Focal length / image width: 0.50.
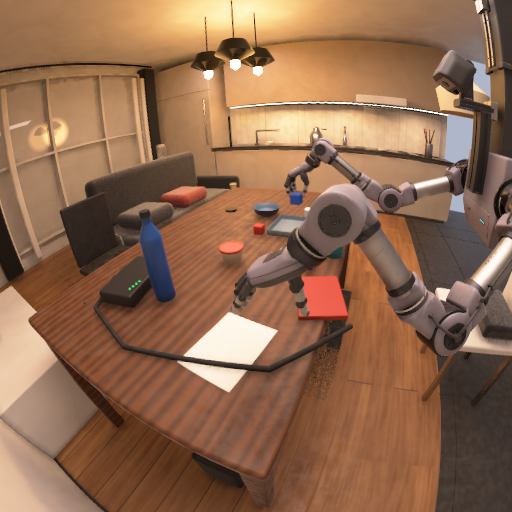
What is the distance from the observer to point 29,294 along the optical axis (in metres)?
2.073

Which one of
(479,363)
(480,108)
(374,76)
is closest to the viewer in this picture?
(480,108)

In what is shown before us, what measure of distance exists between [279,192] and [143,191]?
201.0cm

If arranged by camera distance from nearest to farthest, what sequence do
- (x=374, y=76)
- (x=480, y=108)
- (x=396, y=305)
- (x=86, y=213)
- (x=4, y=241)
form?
1. (x=396, y=305)
2. (x=480, y=108)
3. (x=86, y=213)
4. (x=4, y=241)
5. (x=374, y=76)

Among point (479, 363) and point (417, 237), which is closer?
point (479, 363)

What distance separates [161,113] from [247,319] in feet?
15.725

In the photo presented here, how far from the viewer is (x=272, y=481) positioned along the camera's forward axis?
0.504 m

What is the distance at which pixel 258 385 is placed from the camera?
51.4cm

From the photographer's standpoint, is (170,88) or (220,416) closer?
(220,416)

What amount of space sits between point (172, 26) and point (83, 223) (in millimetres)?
2618

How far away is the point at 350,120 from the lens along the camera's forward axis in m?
3.569

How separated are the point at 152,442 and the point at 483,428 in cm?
172.1

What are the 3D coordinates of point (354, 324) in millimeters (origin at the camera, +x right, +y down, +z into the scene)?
(670, 466, 1628)

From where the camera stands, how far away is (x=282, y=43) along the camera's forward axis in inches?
125.01

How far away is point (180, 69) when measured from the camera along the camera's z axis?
140.31 inches

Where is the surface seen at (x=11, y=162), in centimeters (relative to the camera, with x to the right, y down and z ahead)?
(-299.6, -114.6, 200.1)

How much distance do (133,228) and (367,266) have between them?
2.380 metres

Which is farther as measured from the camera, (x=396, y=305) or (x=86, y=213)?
(x=86, y=213)

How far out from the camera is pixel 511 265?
33.5cm

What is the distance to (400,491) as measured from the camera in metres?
0.647

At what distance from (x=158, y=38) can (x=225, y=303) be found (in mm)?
3673

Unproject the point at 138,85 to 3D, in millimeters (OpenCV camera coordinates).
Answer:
(-2103, -3052, 3591)

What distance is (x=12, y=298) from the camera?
127.7 cm
